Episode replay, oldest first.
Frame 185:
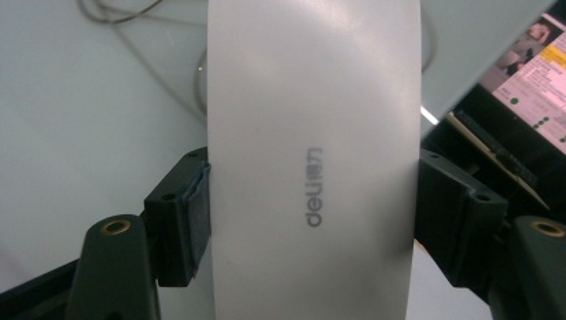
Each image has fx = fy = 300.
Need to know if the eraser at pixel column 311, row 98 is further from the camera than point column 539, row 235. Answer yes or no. yes
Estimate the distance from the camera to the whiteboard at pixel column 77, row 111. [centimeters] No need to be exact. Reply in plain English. From the viewpoint of this photo, the whiteboard at pixel column 77, row 111 is 13 cm away.
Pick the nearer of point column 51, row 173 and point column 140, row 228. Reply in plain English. Of point column 51, row 173 and point column 140, row 228, the lower depth value goes to point column 140, row 228.
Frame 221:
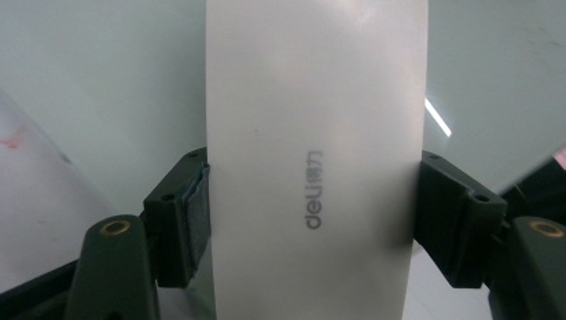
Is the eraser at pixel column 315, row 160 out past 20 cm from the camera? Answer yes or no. no
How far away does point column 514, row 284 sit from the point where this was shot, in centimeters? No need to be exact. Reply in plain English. The depth at point column 514, row 284 is 6 cm.
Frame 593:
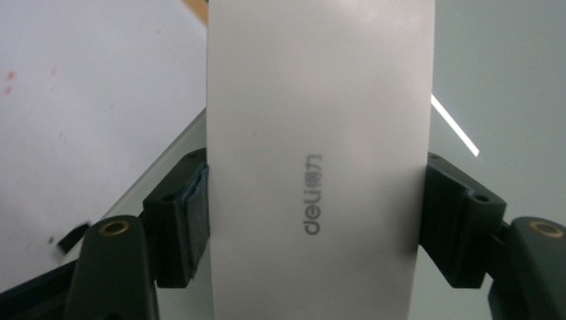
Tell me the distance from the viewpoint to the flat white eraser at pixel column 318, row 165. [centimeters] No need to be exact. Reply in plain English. From the viewpoint of this photo, the flat white eraser at pixel column 318, row 165 is 9 cm away.
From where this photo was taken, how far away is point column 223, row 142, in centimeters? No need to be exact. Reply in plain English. The range from the camera to point column 223, row 142 is 9 cm.
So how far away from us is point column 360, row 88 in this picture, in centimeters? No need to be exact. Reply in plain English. Point column 360, row 88 sits 8 cm from the camera.
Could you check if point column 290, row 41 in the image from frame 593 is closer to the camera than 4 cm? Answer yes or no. no
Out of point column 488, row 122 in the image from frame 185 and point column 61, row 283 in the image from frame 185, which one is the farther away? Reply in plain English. Looking at point column 488, row 122 in the image from frame 185 and point column 61, row 283 in the image from frame 185, the one further back is point column 488, row 122 in the image from frame 185.
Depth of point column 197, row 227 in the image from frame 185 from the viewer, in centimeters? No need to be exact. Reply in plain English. Looking through the camera, point column 197, row 227 in the image from frame 185 is about 8 cm away.
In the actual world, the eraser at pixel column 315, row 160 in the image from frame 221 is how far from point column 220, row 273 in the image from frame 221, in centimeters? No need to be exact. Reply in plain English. The eraser at pixel column 315, row 160 in the image from frame 221 and point column 220, row 273 in the image from frame 221 are 5 cm apart.
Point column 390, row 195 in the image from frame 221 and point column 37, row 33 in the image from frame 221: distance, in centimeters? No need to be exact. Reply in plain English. The direct distance between point column 390, row 195 in the image from frame 221 and point column 37, row 33 in the image from frame 221 works out to 15 cm.
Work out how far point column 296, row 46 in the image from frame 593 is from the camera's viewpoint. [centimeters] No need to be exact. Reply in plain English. The camera is separated from point column 296, row 46 in the image from frame 593 by 8 cm.
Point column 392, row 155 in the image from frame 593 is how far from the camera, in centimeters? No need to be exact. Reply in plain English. Looking through the camera, point column 392, row 155 in the image from frame 593 is about 8 cm away.
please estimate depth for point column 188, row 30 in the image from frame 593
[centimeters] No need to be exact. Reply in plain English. Point column 188, row 30 in the image from frame 593 sits 34 cm from the camera.
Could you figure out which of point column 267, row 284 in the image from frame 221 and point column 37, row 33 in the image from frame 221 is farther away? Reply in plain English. Between point column 267, row 284 in the image from frame 221 and point column 37, row 33 in the image from frame 221, the object deeper in the scene is point column 37, row 33 in the image from frame 221.
